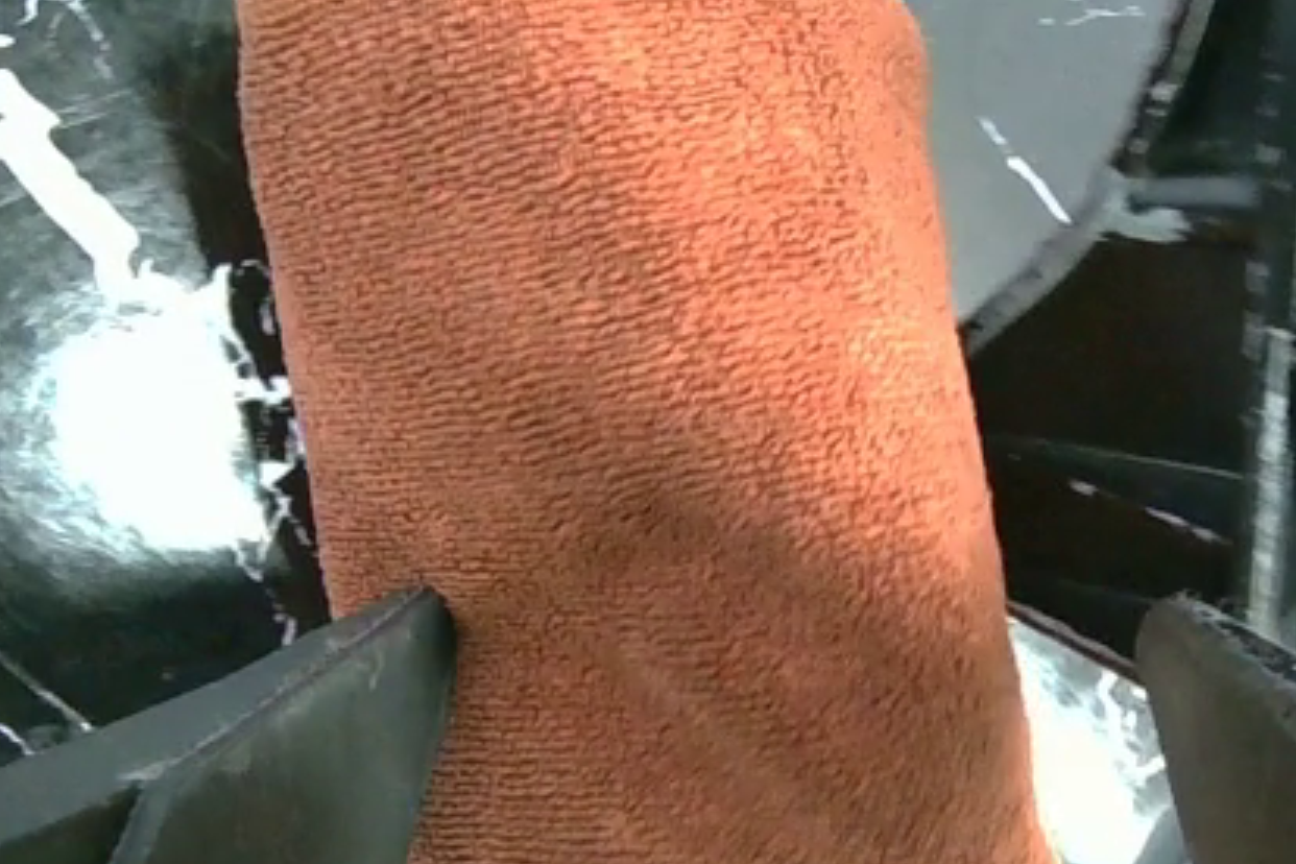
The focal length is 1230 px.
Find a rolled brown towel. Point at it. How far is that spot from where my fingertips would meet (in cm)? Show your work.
Where the fingertips would meet: pixel (796, 636), depth ≈ 14.9 cm
Rolled brown towel: pixel (652, 499), depth ≈ 13.0 cm
Forward = object depth - fingertip depth = 13.0 - 14.9 = -1.9 cm
Right of the fingertips ≈ -1.5 cm
Down from the fingertips ≈ -1.7 cm
Distance = √(forward² + right² + down²) = √((-1.9)² + (-1.5)² + (-1.7)²) = 3.0 cm
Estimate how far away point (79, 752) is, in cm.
9.3
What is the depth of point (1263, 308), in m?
0.125
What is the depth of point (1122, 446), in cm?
15.5
